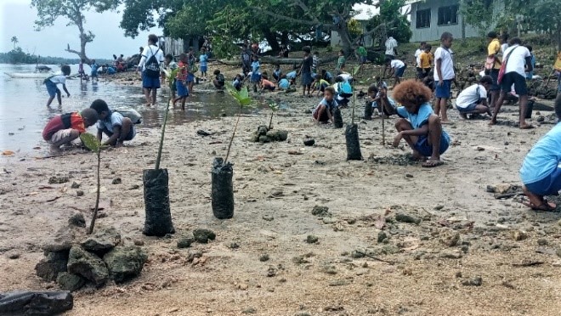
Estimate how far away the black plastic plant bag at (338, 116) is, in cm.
1031.2
